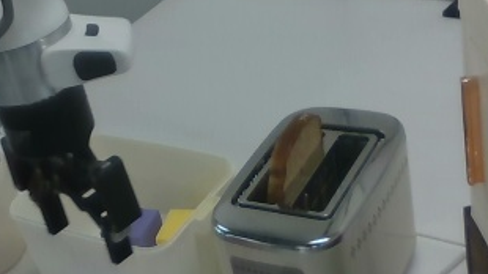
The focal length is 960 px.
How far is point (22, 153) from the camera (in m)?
0.781
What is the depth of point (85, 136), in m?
0.785
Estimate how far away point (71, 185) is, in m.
0.800
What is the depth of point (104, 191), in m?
0.770
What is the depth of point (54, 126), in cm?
76.3
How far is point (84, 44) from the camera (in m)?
0.731
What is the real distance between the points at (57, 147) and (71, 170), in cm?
3.0
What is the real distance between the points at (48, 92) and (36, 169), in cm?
9.9
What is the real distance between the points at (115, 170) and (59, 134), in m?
0.054
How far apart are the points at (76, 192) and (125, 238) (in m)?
0.059
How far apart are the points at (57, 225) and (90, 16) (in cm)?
21.6
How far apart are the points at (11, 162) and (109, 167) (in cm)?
13.3
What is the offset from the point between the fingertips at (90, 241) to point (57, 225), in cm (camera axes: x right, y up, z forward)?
-3.3, 1.3, 2.6
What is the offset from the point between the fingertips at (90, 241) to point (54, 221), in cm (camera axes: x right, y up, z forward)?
-3.5, 1.7, 2.2
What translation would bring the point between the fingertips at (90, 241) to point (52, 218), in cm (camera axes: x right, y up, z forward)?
-3.6, 2.0, 2.0
